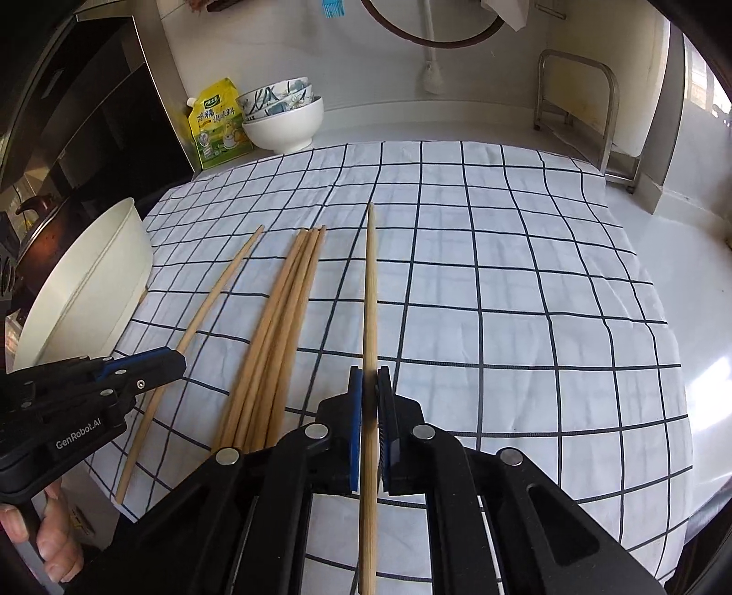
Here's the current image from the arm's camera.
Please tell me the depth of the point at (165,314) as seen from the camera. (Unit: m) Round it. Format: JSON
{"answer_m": 0.21}
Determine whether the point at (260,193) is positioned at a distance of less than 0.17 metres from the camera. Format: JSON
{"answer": false}
